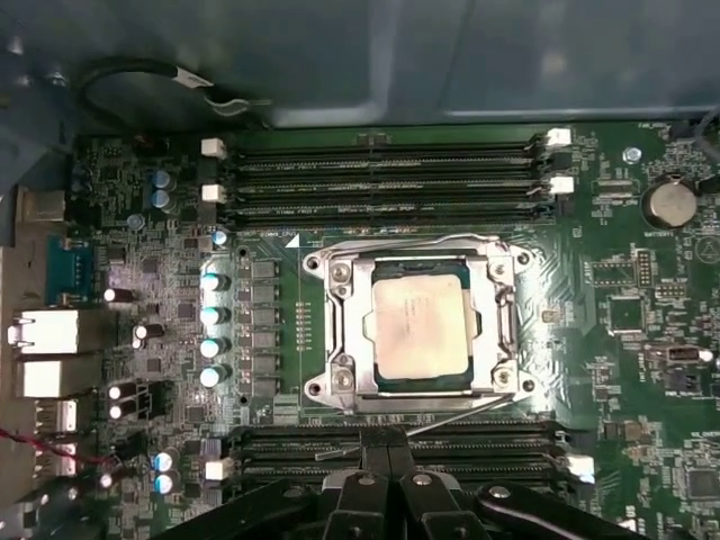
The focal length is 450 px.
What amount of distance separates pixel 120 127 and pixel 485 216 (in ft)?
0.520

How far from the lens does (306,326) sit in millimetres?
199

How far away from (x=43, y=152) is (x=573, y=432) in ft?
0.749

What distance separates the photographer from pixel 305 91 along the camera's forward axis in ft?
0.595

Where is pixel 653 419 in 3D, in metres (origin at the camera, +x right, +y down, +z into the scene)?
(0.130, 0.063, 0.194)

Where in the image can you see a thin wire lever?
(444, 421)

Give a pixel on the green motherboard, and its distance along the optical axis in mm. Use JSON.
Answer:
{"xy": [630, 371], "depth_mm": 195}

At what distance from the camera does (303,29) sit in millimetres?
139

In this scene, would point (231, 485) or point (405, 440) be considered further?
point (231, 485)

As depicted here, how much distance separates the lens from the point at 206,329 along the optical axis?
0.199m

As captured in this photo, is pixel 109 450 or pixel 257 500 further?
pixel 109 450

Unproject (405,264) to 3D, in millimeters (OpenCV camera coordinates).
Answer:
(21, -4, 196)

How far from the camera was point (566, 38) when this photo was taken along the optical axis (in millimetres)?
143

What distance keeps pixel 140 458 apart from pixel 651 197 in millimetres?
254

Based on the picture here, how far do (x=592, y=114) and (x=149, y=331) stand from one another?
0.714 feet

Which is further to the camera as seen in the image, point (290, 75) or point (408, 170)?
point (408, 170)

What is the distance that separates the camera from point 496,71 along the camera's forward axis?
163 millimetres

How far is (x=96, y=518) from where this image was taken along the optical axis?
19.5 centimetres

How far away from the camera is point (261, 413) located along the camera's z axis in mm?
197

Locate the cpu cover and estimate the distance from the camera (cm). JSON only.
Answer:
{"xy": [493, 322], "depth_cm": 19.2}
